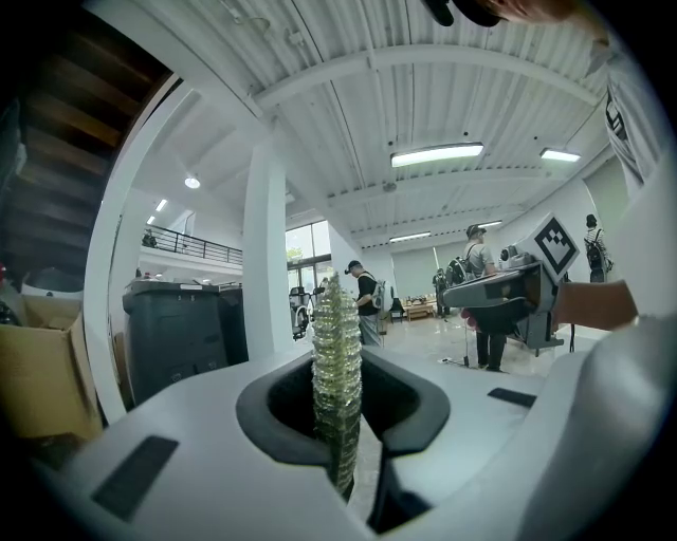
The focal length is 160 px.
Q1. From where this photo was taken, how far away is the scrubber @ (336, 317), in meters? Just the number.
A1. 0.075

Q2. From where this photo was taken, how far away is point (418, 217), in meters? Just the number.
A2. 3.958

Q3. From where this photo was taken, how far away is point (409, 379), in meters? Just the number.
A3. 0.061

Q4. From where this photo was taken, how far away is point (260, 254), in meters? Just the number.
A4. 1.012

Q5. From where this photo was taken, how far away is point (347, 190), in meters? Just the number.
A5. 2.703

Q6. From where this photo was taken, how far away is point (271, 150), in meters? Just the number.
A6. 1.155

